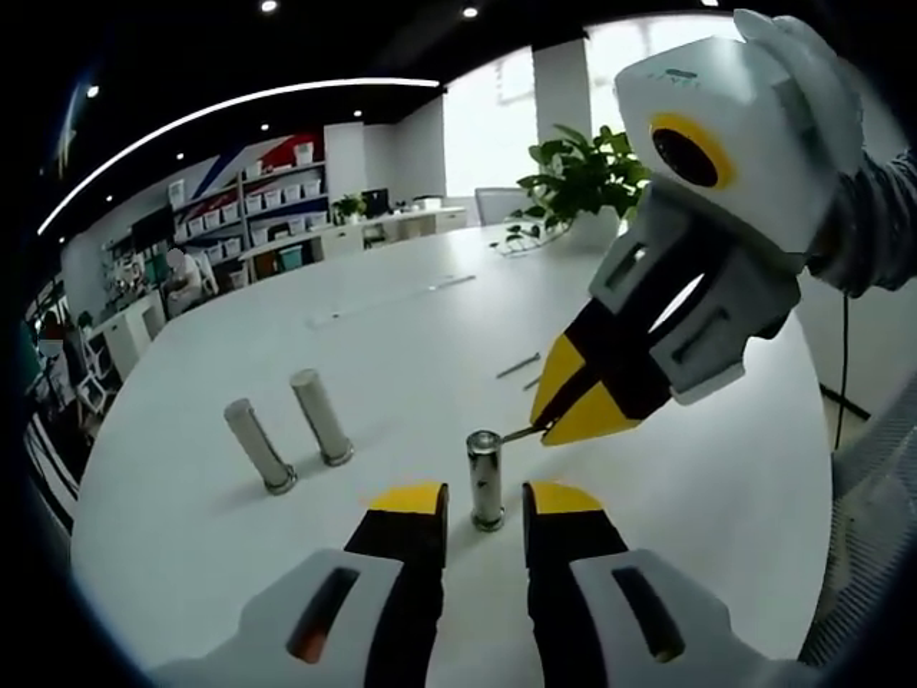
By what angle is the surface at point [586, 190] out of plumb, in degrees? 17
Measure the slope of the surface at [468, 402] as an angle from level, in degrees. 0
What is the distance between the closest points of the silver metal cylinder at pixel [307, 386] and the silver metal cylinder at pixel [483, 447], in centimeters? 9.3
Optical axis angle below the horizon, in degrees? 28
